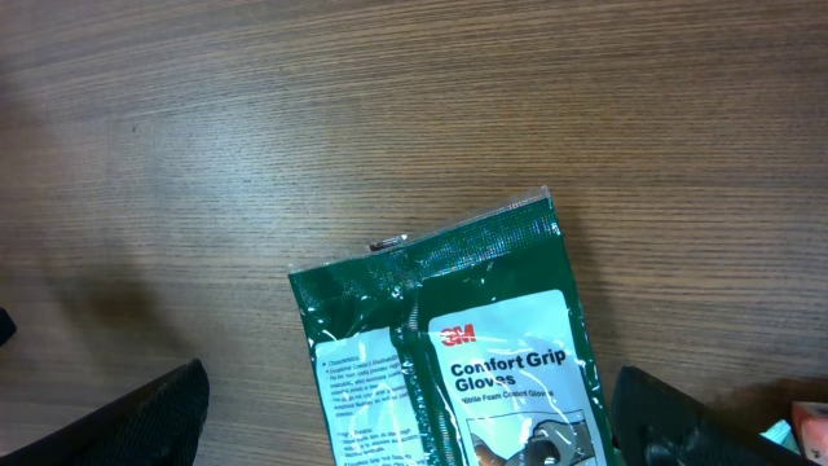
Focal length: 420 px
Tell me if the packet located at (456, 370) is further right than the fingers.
Yes.
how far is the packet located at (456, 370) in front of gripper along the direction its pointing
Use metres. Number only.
0.071
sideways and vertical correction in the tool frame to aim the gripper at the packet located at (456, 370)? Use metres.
0.020 right; 0.061 down
